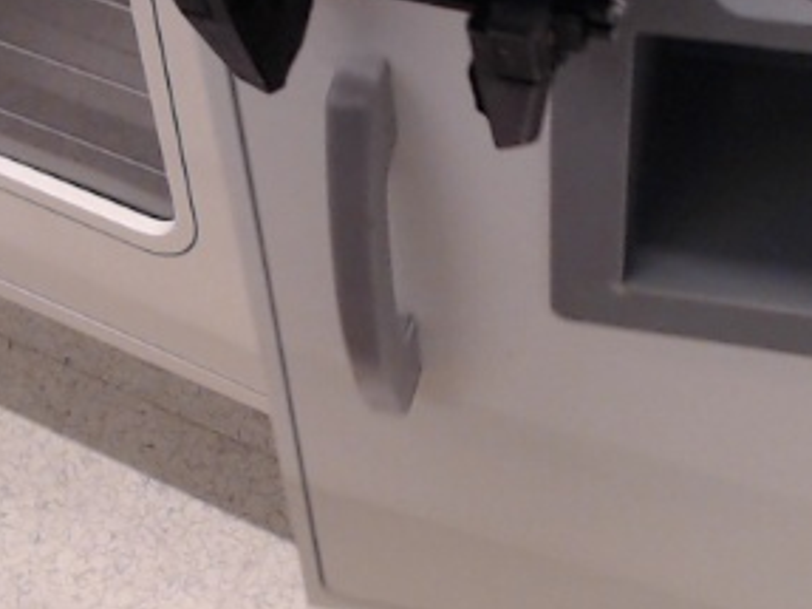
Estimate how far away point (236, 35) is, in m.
0.355
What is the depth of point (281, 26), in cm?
37.4
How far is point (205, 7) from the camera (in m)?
0.348
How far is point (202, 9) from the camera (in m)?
0.349
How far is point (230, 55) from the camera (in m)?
0.365
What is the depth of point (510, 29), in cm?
31.7
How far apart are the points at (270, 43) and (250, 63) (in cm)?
0.7
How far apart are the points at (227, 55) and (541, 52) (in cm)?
7.8
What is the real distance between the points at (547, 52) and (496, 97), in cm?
1.9
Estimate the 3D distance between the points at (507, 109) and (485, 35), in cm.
2.7
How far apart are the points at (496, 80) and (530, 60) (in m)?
0.013
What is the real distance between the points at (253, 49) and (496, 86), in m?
0.058
